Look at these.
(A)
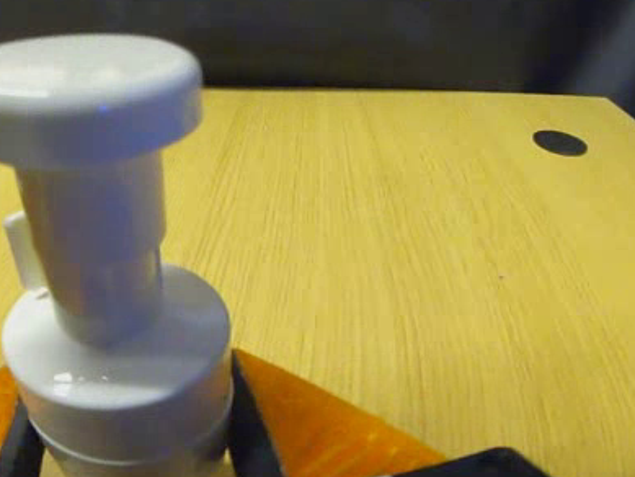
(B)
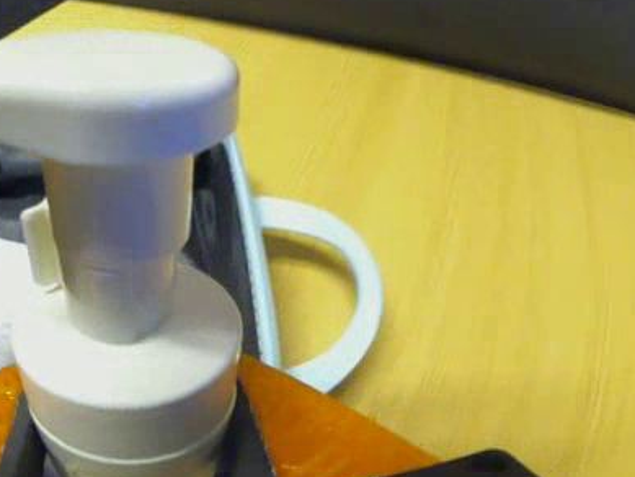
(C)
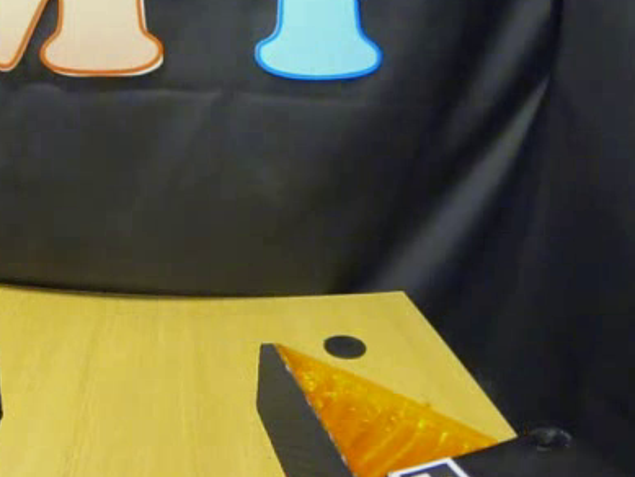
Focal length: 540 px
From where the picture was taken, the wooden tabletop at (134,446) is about 0.477m away.
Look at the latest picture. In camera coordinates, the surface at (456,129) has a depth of 0.784m.
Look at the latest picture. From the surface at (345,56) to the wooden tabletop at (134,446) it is 0.595m.
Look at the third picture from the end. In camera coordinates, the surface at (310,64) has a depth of 0.589m.
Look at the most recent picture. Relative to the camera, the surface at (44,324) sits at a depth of 0.637m.
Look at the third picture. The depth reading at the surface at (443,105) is 0.759m.
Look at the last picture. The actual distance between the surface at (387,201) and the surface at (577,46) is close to 0.444m.
